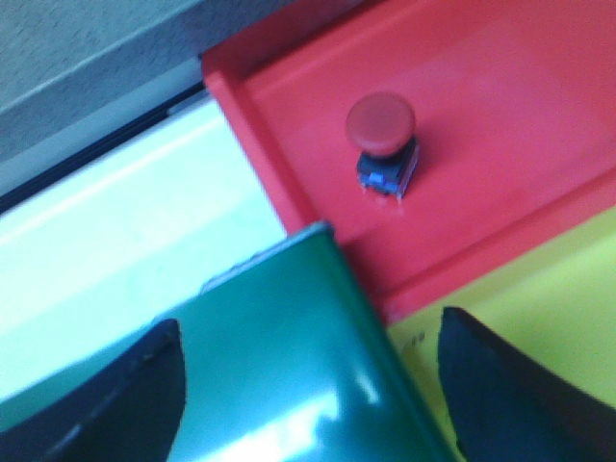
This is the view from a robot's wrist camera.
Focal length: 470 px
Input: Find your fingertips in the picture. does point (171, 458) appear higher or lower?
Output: lower
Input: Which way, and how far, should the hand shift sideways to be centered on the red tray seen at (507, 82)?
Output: right 13.6 cm
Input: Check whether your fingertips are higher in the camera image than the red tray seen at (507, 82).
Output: no
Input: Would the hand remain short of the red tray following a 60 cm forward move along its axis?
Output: no
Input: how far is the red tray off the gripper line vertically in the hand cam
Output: up 4.4 cm
